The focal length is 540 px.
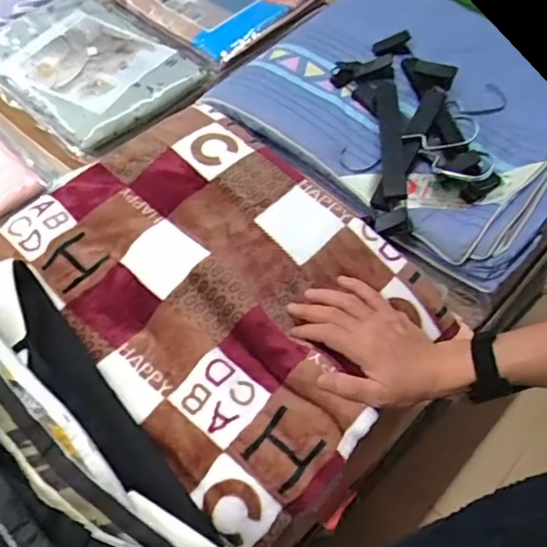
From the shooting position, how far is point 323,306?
607mm

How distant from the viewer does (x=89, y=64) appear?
996mm

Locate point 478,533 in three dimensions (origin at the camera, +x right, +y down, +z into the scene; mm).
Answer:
(195, 247, 516)

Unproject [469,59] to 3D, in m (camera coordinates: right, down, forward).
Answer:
(0.309, -0.338, 0.861)

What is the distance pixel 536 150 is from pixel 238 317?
52.7 centimetres

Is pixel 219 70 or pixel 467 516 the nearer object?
pixel 467 516

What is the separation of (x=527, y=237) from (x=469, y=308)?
0.121m

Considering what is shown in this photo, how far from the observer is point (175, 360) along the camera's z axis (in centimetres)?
56.5

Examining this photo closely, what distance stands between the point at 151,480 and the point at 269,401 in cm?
13.5

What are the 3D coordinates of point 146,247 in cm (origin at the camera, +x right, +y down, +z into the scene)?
(-14.8, -3.0, 63.4)

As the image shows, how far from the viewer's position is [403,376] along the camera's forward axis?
22.07 inches

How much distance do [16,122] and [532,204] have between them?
0.895m

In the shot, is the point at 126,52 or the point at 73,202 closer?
the point at 73,202

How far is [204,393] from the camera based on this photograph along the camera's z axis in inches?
21.39

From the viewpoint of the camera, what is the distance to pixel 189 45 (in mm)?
1066

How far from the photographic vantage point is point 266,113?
32.14 inches

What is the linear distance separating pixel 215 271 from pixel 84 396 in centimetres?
19.0

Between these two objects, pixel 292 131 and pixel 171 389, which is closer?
pixel 171 389

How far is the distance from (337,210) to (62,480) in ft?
1.371

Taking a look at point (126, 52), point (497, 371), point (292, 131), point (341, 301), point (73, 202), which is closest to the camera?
point (497, 371)

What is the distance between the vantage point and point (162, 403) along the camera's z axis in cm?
53.5

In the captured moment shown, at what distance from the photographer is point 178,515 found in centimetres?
45.9

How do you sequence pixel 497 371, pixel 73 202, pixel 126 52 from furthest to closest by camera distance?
pixel 126 52
pixel 73 202
pixel 497 371
